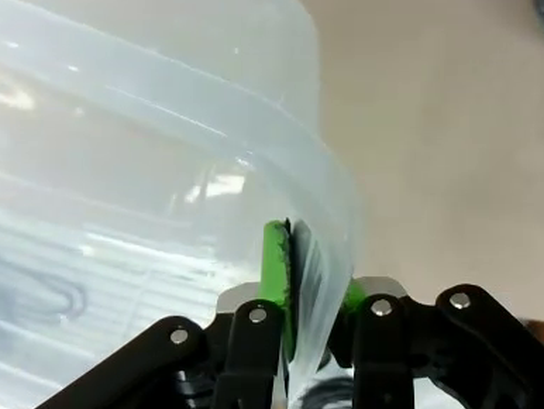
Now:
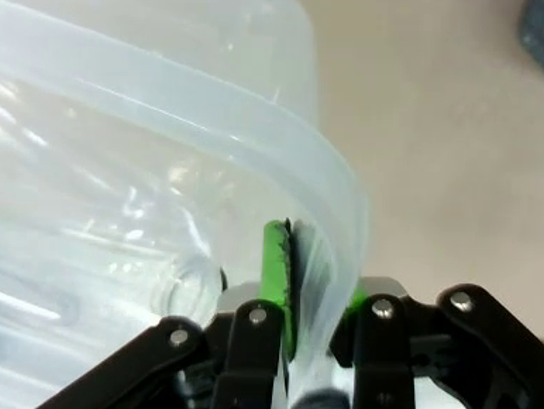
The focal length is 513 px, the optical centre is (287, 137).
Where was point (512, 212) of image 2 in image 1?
[530, 190]
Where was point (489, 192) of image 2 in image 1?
[507, 169]
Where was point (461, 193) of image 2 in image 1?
[478, 171]
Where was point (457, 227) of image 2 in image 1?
[474, 207]
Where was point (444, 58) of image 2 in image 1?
[459, 28]
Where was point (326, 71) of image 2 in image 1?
[337, 42]
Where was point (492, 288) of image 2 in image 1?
[510, 270]
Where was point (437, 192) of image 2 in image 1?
[453, 169]
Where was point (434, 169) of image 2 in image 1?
[450, 146]
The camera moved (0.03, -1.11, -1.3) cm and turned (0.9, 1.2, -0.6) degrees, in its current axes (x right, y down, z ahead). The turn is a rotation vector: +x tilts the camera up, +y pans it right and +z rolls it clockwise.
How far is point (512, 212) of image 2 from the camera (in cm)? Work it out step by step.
Same point in image 1: (530, 190)
Lens distortion: too large to triangulate
Depth by eye ≈ 39.4 cm
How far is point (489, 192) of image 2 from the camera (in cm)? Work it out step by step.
Same point in image 1: (507, 169)
Lens distortion: too large to triangulate
Depth by eye ≈ 38.5 cm
